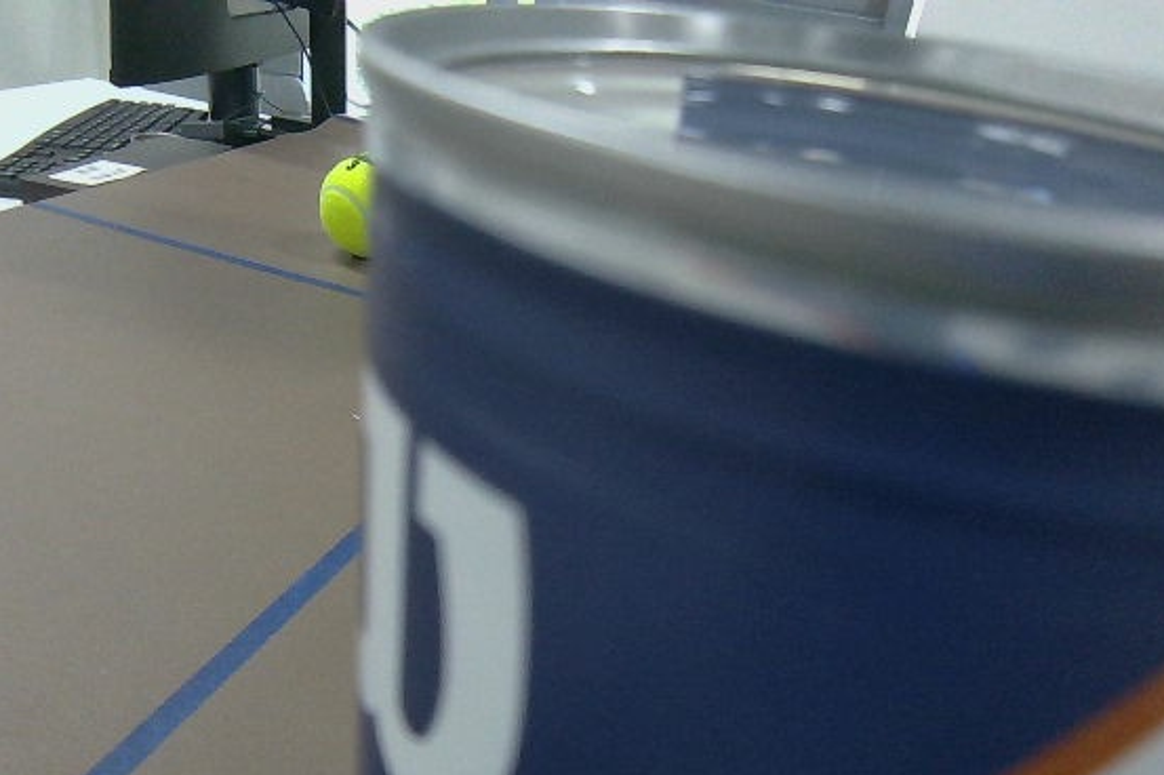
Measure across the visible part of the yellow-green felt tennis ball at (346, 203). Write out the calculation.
Physical size ≈ 5.8 cm
Edge pixels: (346, 159), (346, 251)
Apparent size = 251 − 159 = 92 px
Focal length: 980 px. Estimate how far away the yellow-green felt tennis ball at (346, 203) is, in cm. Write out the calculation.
Depth = focal length × physical size ÷ apparent size = 980 × 5.8 ÷ 92 = 61.8 cm
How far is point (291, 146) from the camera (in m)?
0.894
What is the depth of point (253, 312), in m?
0.561
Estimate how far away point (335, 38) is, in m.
1.065
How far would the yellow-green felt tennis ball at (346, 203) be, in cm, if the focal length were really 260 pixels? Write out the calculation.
Depth = focal length × physical size ÷ apparent size = 260 × 5.8 ÷ 92 = 16.4 cm
